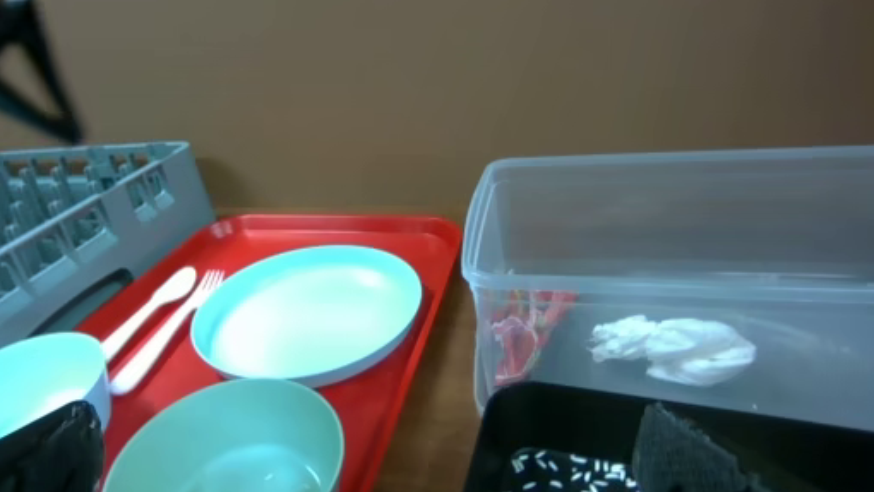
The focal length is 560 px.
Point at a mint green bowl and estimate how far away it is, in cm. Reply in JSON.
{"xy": [227, 467], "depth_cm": 32.5}
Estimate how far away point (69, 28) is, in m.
0.669
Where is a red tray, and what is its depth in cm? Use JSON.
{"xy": [239, 239], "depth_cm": 61.7}
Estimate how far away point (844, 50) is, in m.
0.462
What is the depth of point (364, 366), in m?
0.379
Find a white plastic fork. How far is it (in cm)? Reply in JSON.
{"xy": [127, 379], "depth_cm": 41.0}
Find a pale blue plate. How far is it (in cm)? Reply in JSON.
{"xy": [307, 316], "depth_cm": 45.8}
